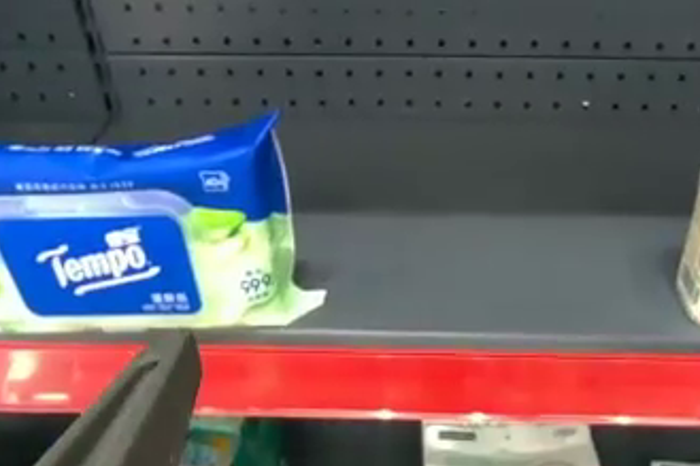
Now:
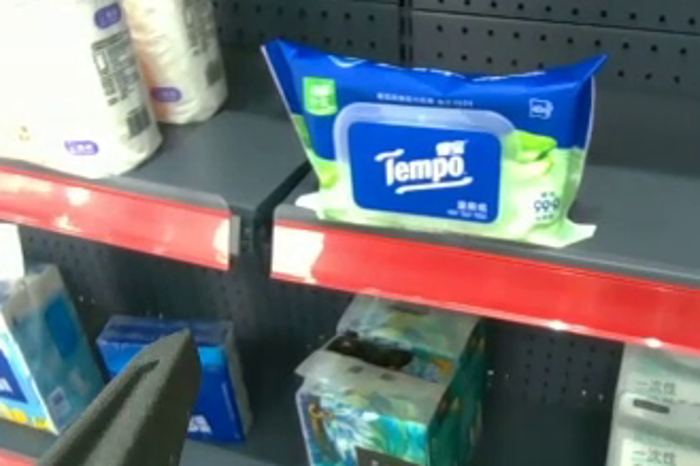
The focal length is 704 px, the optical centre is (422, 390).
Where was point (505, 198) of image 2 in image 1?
[204, 284]
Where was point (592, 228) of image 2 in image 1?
[322, 294]
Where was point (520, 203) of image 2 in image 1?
[223, 286]
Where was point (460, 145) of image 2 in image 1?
[133, 233]
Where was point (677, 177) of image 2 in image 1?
[416, 215]
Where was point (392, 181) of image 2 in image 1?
[66, 282]
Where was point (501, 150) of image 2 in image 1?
[182, 232]
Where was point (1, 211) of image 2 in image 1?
out of view
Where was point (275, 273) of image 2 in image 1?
out of view
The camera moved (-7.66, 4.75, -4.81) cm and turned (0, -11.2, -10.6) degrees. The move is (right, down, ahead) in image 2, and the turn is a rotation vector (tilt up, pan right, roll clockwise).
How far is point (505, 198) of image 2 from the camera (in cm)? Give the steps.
In image 1: (204, 284)
Lens distortion: small
Without the rotation = (204, 284) rotated by (0, 11.2, 10.6) degrees = (369, 263)
Disparity in x = 369 - 505 = -136 px
Pixels from centre = 369 - 422 = -53 px
Depth = (focal length · move right - pixels from centre · move ahead) / disparity = (704 · (-7.66) - (-53) · (-4.81)) / (-136) = (-5392.64 - 254.93) / (-136) = -5647.57 / (-136) = 41.5 cm
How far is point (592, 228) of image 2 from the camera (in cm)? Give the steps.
In image 1: (322, 294)
Lens distortion: small
Without the rotation = (322, 294) rotated by (0, 11.2, 10.6) degrees = (479, 291)
Disparity in x = 479 - 592 = -113 px
Pixels from centre = 479 - 422 = 57 px
Depth = (focal length · move right - pixels from centre · move ahead) / disparity = (704 · (-7.66) - 57 · (-4.81)) / (-113) = (-5392.64 - (-274.17)) / (-113) = -5118.47 / (-113) = 45.3 cm
